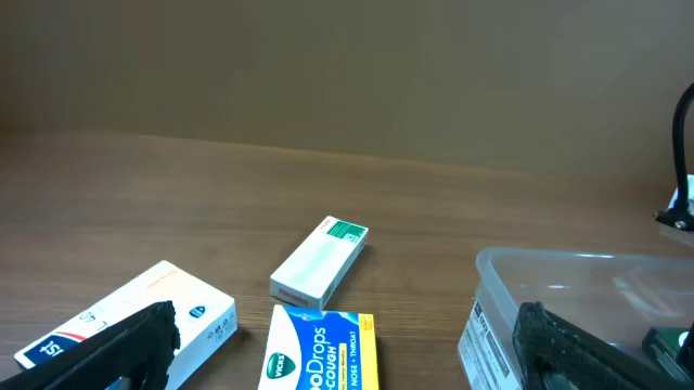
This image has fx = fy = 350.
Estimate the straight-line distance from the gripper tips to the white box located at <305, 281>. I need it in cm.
21.7 centimetres.

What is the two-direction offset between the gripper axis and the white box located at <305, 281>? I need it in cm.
Left by 3.7 centimetres / down by 12.9 centimetres.

